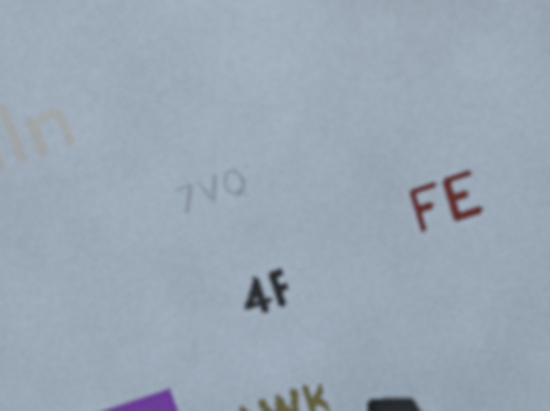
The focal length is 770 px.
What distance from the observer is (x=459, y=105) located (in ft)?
0.36

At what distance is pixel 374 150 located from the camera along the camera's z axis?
111 millimetres

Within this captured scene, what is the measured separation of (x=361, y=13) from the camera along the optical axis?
0.11m

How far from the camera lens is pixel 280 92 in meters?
0.11

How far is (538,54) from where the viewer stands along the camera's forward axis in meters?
0.11

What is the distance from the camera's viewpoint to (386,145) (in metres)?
0.11
